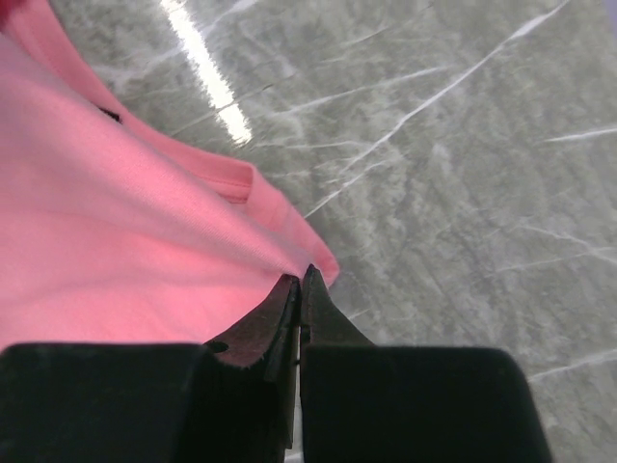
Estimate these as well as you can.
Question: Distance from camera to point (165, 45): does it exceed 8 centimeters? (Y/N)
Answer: Y.

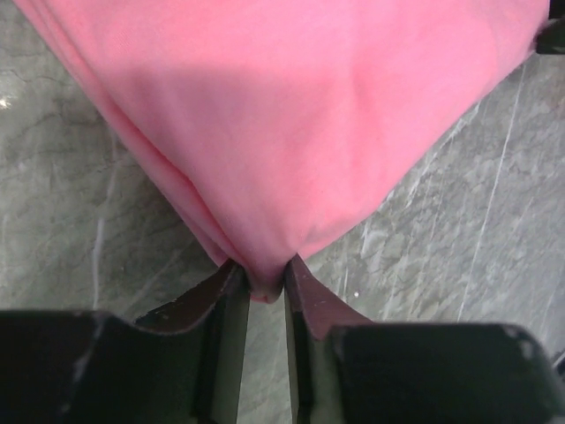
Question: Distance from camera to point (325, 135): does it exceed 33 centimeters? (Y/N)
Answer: N.

